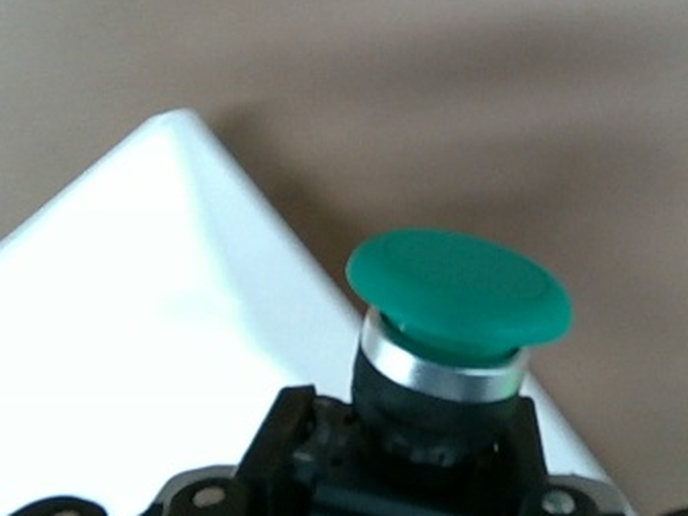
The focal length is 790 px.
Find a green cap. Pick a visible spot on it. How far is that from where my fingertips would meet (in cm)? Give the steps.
Where the fingertips would meet: at (410, 441), depth ~ 16.4 cm
Green cap: at (464, 298), depth ~ 12.8 cm
Ahead = object depth - fingertip depth = 12.8 - 16.4 = -3.6 cm
Right of the fingertips ~ 1.1 cm
Down from the fingertips ~ -3.6 cm
Straight-line distance = sqrt(ahead**2 + right**2 + down**2) = sqrt((-3.6)**2 + 1.1**2 + (-3.6)**2) = 5.2 cm
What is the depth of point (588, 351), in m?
0.395
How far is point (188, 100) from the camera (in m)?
0.389
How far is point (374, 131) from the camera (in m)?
0.377
